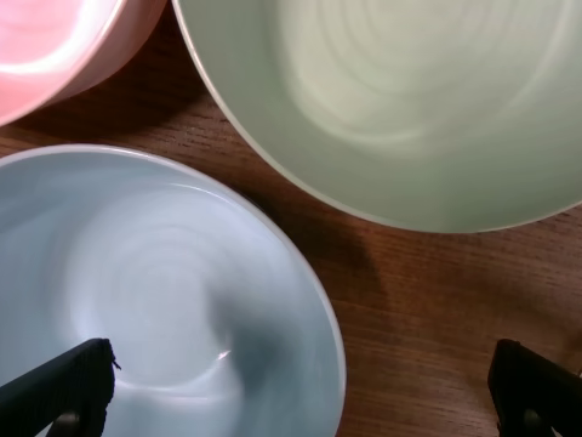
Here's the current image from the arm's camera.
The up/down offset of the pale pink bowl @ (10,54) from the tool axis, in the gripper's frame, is 2.5 in up.
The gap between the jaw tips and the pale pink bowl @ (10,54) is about 5.2 in.
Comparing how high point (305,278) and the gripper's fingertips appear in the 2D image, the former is higher.
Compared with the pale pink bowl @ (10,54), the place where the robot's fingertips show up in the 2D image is lower.
